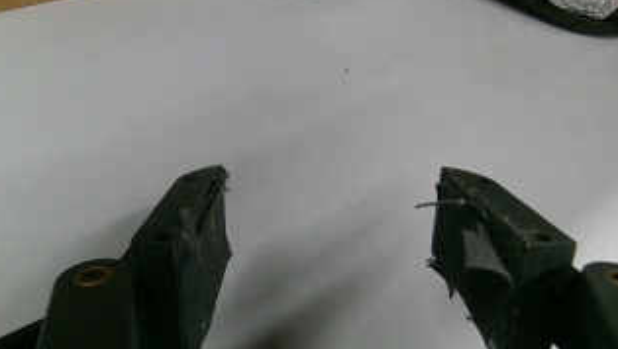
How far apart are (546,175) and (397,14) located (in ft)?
0.312

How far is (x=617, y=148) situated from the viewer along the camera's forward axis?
0.616 ft

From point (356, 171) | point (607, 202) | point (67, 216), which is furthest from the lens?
point (607, 202)

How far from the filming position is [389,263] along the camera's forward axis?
135 millimetres

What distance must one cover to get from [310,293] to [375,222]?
33 millimetres

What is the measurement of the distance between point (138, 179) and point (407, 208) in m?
0.088

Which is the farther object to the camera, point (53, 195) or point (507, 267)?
point (53, 195)

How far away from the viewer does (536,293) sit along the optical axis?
0.073m

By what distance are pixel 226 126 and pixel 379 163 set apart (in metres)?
0.055

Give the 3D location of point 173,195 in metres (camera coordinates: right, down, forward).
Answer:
(-0.027, 0.004, 0.084)

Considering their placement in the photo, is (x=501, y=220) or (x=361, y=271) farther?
(x=361, y=271)

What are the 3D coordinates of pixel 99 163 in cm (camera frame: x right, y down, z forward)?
(-6.4, -0.3, 12.8)

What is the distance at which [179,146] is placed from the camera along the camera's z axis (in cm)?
13.7

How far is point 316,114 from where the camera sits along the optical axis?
0.157 meters

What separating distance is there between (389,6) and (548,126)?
3.46 inches

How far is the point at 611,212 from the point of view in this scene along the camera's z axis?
16.9 cm

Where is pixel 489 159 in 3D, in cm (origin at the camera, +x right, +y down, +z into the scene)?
(7.0, -0.6, 16.6)

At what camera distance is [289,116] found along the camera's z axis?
154mm

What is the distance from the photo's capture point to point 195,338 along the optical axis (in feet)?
0.243

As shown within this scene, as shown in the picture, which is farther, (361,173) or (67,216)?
(361,173)

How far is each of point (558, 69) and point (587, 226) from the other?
0.083 meters

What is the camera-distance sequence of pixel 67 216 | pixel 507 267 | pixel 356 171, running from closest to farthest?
pixel 507 267, pixel 67 216, pixel 356 171

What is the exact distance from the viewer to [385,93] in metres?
0.171
